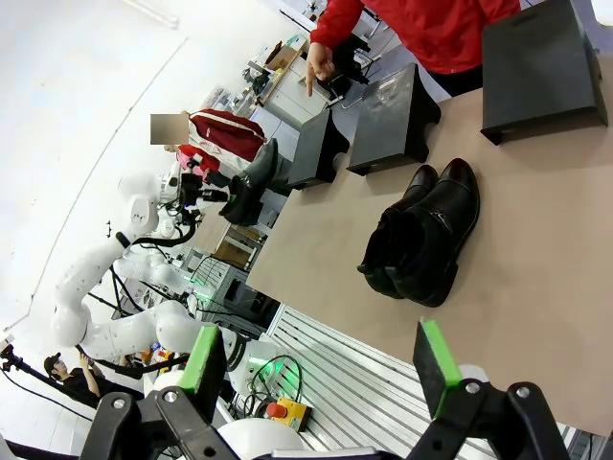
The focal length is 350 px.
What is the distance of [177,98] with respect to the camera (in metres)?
4.456

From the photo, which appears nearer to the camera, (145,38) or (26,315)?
(26,315)

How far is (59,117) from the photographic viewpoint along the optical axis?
3.672 meters

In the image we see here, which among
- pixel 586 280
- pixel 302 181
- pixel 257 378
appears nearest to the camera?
pixel 586 280

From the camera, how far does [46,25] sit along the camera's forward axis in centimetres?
334.3

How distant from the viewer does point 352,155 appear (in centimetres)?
85.9

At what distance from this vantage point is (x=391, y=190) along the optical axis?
0.768 metres

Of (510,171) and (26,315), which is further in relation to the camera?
(26,315)

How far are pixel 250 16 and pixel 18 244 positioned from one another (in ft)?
15.488

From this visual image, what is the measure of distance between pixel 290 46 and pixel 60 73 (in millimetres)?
3331

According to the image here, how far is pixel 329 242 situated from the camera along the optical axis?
888mm

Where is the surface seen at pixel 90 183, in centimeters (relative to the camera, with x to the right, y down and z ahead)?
(-287.8, -70.6, 395.6)

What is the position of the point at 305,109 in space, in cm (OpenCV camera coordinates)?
(-2.8, -167.7, 438.5)

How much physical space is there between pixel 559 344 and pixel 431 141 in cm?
53.6

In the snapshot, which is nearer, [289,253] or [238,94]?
[289,253]

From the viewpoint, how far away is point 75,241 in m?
3.862

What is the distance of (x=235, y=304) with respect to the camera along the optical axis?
2205mm

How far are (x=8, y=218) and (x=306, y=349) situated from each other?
4677 millimetres

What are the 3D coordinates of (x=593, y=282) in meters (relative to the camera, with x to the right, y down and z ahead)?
(0.330, 0.052, 0.300)

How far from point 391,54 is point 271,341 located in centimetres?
351.3

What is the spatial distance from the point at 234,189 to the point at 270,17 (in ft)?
16.457

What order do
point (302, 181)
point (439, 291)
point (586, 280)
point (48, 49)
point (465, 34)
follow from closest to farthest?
1. point (586, 280)
2. point (439, 291)
3. point (465, 34)
4. point (302, 181)
5. point (48, 49)

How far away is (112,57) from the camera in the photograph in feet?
12.892
